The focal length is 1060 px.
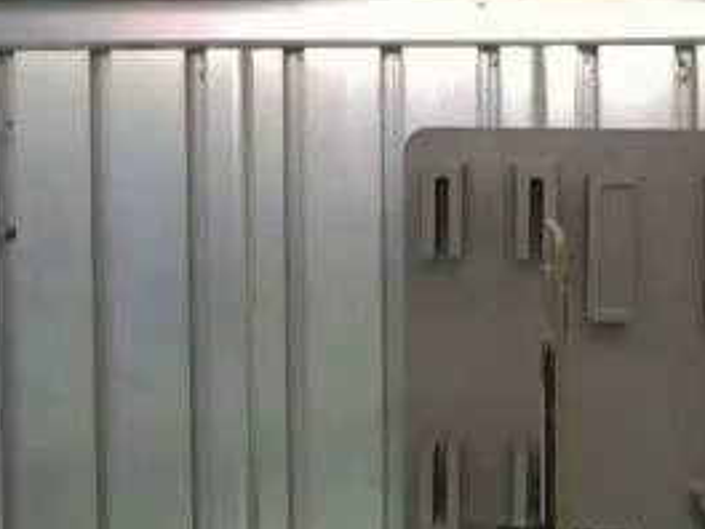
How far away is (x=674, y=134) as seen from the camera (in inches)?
16.01

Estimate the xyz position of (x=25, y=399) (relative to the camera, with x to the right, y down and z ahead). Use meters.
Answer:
(-0.133, 0.054, 0.464)

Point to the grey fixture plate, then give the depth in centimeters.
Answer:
(671, 394), 41.8 centimeters

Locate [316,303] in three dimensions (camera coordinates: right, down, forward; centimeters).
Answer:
(-1.4, 1.5, 44.2)

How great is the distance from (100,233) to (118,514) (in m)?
0.117

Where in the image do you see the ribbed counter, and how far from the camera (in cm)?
(177, 311), 45.0 cm

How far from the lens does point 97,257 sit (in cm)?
45.4

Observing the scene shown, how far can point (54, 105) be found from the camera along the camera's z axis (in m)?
0.449

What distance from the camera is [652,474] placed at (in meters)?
0.423

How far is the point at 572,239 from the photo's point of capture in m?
0.415

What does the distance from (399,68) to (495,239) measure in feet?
0.264

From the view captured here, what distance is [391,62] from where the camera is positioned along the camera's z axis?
0.431 m

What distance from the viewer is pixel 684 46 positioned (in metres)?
0.412

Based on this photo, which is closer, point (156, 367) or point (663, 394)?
point (663, 394)

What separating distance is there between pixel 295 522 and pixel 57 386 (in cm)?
11.3

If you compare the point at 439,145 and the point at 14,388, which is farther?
the point at 14,388

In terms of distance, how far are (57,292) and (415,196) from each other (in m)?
0.155

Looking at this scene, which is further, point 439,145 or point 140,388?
point 140,388

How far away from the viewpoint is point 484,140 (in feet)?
1.370
